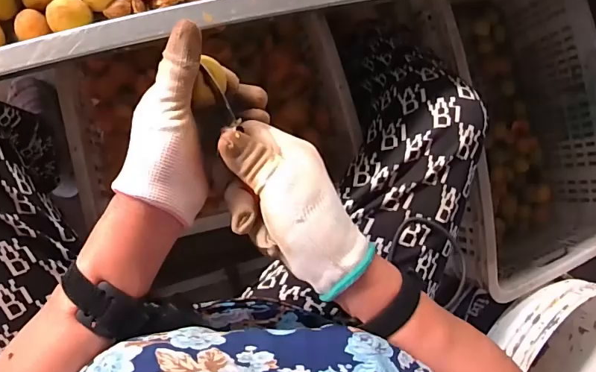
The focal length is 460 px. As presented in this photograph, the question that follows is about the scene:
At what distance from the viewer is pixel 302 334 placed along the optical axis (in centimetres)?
31.9

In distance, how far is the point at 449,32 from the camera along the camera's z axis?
0.627 m

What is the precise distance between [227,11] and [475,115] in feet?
0.919

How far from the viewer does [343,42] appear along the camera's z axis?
28.20 inches

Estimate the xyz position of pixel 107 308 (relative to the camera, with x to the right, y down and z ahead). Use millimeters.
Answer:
(-122, 86, 285)

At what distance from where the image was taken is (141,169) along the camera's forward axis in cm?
29.1

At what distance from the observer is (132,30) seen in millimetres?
349

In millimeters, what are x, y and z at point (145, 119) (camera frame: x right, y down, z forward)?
(-104, -45, 297)

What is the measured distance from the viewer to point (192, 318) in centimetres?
31.9

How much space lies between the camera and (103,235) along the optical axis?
11.32 inches

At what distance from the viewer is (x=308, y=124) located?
65.0 cm

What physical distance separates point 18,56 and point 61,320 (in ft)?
0.750

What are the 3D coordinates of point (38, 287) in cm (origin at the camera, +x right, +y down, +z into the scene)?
(-21.5, 9.6, 34.5)

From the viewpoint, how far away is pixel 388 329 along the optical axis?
0.323m
